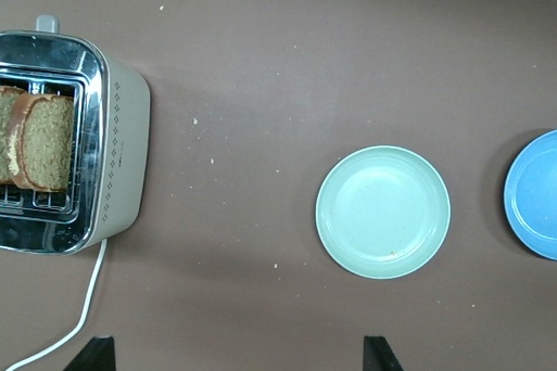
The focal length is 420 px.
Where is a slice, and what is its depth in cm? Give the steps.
Location: (40, 126)
Endpoints: (36, 189), (42, 94)
Size in the image = sqrt((42 - 36)^2 + (189 - 94)^2) = 95 px
Physical size ≈ 10.2 cm
Depth = focal length * physical size / size in the image = 420 * 10.2 / 95 = 45.1 cm
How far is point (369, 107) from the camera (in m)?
0.64
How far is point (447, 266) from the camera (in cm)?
64.5
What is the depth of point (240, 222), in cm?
65.0
